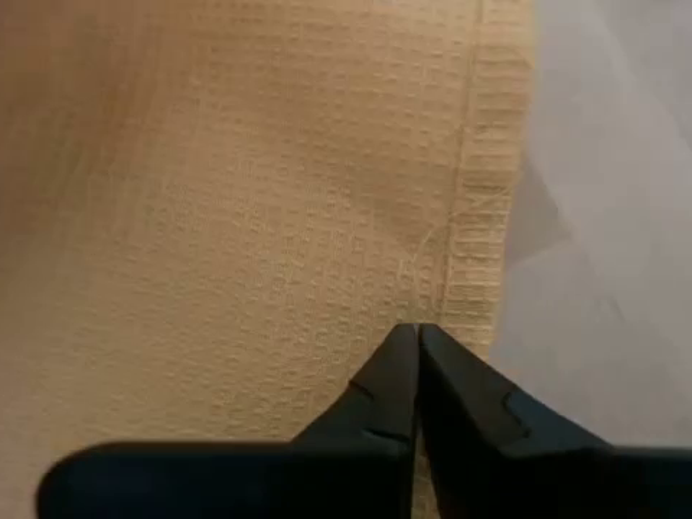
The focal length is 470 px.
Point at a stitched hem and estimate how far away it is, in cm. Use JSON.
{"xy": [480, 216], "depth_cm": 11.9}
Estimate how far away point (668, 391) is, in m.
0.112
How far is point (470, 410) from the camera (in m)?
0.067
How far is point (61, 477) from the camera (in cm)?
3.5
